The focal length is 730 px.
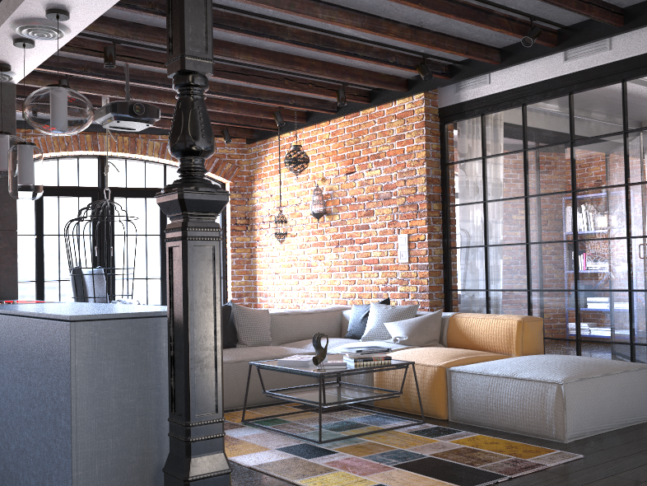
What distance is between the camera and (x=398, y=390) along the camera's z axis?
504 cm

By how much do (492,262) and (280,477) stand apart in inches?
129

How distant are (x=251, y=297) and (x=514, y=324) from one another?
163 inches

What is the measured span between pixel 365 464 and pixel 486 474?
600mm

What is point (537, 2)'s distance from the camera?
4833 millimetres

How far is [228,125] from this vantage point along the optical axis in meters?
8.34

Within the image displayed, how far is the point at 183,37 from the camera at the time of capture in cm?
254

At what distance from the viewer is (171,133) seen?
2.55 meters

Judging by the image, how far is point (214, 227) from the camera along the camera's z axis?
8.40ft

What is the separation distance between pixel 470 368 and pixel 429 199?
2185mm

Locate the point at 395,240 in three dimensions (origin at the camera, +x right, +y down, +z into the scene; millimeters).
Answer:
(668, -18, 6783)

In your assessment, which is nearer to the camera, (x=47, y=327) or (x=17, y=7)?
(x=47, y=327)

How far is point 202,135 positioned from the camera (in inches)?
99.9

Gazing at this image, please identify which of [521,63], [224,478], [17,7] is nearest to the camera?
[224,478]

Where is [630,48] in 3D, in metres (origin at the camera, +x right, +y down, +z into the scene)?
(2.15, -1.36, 5.16)

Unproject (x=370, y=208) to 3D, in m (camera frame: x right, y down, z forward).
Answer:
(0.45, -0.33, 7.08)

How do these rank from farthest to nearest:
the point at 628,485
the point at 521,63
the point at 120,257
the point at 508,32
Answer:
the point at 120,257, the point at 521,63, the point at 508,32, the point at 628,485

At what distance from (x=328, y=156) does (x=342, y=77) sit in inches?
60.7

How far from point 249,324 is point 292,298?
7.03 ft

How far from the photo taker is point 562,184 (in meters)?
5.62

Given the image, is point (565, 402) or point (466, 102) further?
point (466, 102)

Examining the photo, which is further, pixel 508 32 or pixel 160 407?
pixel 508 32

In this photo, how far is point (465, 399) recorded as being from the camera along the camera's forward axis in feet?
15.1
